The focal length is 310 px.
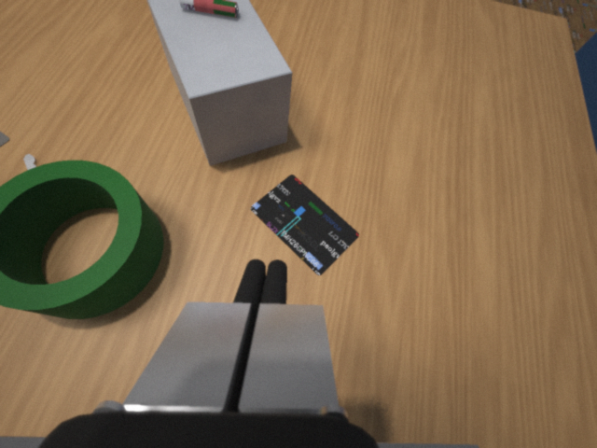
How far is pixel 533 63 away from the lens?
388mm

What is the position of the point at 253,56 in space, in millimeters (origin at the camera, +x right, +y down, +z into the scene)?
(-34, -127, 232)

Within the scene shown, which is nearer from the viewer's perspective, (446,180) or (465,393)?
(465,393)

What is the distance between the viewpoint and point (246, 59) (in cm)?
23.0

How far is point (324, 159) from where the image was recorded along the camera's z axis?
0.985 feet

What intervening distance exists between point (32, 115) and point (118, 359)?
246 mm

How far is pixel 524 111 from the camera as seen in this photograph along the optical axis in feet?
1.154

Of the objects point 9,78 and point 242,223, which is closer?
point 242,223

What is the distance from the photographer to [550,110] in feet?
1.169

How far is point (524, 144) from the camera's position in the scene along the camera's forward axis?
332 mm

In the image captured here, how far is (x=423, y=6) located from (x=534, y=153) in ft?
0.825

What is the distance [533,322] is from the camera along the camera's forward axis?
0.253m

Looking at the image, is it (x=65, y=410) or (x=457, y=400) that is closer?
(x=65, y=410)

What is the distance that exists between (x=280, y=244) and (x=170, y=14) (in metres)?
0.203

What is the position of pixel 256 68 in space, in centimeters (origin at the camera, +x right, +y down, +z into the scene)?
(-3.1, -11.5, 22.7)

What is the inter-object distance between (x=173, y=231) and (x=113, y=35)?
253mm

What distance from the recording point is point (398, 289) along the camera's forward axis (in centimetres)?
25.4
